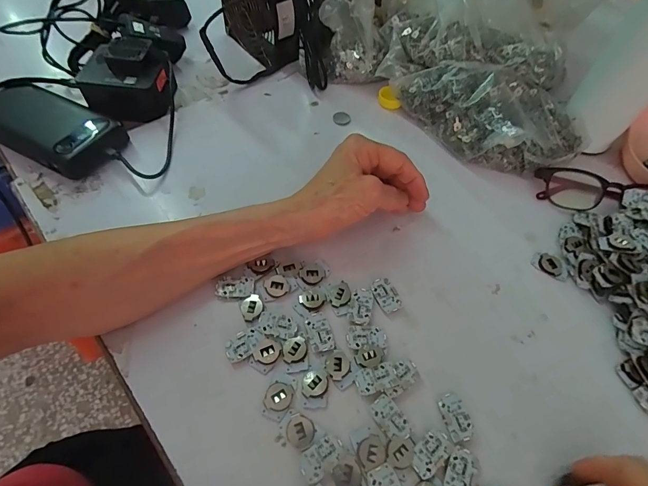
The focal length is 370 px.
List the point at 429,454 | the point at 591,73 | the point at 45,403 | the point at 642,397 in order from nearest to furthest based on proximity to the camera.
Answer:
the point at 429,454, the point at 642,397, the point at 591,73, the point at 45,403

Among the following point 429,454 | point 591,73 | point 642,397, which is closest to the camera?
point 429,454

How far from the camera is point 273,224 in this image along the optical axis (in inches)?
11.26

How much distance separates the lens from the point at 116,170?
1.178 ft

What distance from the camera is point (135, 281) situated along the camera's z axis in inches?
10.10

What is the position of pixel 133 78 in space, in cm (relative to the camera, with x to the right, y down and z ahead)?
(-19.8, -17.1, 38.4)

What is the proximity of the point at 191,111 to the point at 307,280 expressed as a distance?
0.835 feet

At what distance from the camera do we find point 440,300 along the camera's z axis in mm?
300

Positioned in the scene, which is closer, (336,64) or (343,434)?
(343,434)

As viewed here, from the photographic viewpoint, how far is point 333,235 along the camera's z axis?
32.4 cm

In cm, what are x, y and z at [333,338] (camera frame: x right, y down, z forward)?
(0.7, 7.1, 27.6)

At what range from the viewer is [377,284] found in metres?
0.302

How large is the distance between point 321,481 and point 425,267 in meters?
0.177

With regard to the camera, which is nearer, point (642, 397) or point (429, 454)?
point (429, 454)

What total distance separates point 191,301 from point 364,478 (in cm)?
17.4

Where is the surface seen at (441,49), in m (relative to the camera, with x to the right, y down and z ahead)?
(0.129, -0.214, 0.407)

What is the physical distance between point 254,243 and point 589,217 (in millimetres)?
312

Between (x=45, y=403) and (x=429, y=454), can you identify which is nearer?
(x=429, y=454)

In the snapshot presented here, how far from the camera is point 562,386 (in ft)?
0.881

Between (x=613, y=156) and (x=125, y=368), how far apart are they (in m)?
0.513

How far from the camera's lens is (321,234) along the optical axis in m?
0.302

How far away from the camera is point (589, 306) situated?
0.996 feet

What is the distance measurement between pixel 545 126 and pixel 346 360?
0.309 meters
